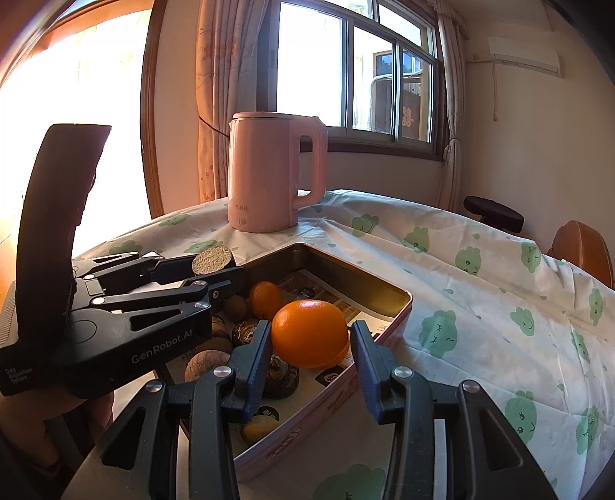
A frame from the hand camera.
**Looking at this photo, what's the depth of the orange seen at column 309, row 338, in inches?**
around 4.0 inches

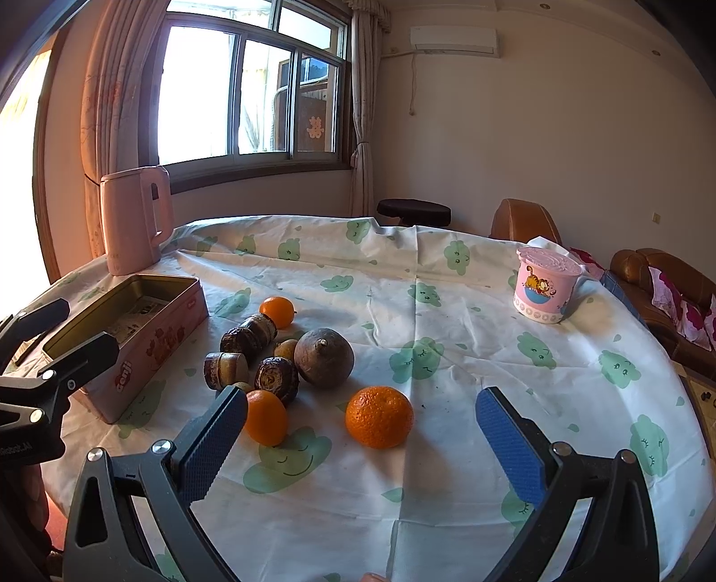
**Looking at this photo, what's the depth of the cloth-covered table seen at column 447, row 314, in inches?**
around 13.0 inches

